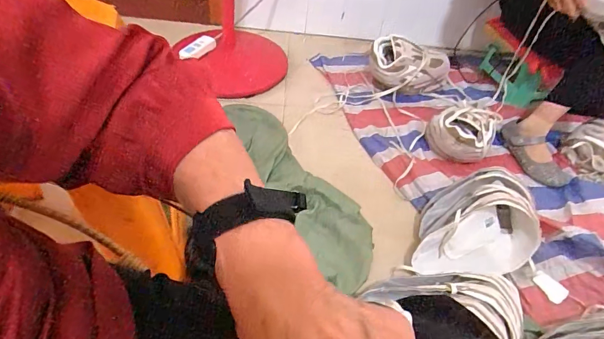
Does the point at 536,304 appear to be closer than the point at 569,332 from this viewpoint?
No

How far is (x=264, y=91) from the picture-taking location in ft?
4.360

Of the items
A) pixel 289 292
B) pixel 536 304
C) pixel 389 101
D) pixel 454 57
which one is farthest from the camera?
pixel 454 57

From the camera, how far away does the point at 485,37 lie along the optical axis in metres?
1.362

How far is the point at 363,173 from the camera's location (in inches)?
42.65

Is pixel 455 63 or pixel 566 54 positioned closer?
pixel 566 54

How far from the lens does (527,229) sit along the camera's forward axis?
82.1 centimetres

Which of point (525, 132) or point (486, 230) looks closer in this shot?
point (486, 230)

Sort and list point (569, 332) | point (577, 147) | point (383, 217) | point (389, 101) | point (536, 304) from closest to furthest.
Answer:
point (569, 332)
point (536, 304)
point (383, 217)
point (577, 147)
point (389, 101)

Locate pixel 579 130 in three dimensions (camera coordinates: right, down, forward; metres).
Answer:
(0.801, -0.113, 1.081)

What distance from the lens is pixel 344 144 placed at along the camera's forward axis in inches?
45.31

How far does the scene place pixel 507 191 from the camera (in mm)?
803

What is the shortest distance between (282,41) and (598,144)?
1262mm

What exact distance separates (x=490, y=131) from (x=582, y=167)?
12.42 inches

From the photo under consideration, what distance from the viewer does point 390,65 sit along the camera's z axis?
1247 millimetres

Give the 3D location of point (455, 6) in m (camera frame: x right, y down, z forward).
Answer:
(0.559, -0.591, 1.350)

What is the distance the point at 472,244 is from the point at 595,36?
2.125 feet

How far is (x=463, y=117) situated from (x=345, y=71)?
21.55 inches

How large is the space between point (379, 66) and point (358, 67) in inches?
6.03

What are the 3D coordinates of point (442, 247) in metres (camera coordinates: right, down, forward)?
(0.304, 0.168, 0.826)

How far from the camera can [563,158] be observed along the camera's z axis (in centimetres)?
111.9

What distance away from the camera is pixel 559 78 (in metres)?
1.149

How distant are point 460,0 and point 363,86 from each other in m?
0.446
